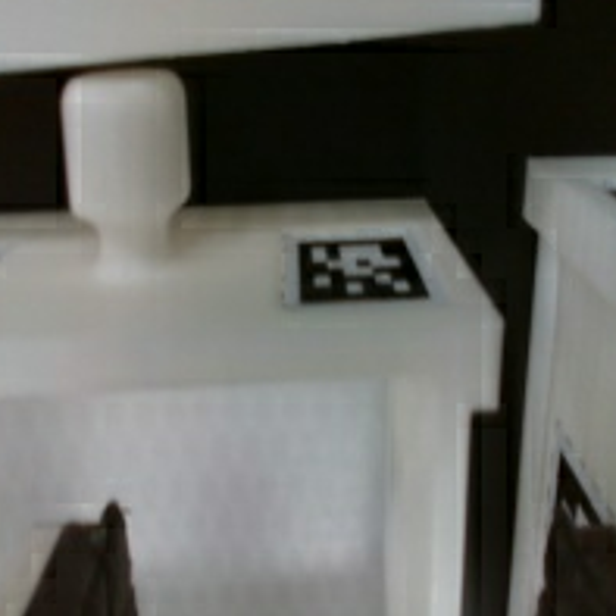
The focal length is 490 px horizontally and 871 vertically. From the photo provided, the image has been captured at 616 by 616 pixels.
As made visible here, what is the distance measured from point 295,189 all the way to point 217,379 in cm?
4.4

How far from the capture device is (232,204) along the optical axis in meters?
0.107

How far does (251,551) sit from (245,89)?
2.43 inches

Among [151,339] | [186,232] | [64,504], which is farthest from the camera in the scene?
[64,504]

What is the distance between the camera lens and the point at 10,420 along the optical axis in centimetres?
11.3

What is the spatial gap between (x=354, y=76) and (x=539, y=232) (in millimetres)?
45

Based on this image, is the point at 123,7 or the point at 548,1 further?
the point at 548,1

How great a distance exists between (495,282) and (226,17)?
71 mm

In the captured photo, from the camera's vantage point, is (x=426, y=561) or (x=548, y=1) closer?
(x=426, y=561)

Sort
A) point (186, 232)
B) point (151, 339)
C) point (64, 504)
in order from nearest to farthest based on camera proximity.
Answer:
point (151, 339), point (186, 232), point (64, 504)

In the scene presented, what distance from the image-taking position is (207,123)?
104 millimetres

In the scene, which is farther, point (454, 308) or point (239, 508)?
point (239, 508)

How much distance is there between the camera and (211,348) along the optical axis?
6.9 cm

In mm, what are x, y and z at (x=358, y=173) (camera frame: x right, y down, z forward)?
(11, -16, 106)

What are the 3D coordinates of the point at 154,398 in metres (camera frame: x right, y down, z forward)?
(-0.035, 0.012, 0.113)

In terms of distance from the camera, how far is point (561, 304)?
3.99 inches

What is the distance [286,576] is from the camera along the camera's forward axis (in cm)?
12.2

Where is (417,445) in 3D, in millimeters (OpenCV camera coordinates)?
(18, 13, 83)

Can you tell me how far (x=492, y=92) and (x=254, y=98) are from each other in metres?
0.050

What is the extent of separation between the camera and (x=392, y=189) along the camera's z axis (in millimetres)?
107

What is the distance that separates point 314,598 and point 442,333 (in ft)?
0.227

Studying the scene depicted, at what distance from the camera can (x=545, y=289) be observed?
10.7cm

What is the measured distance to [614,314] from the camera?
8.5 centimetres
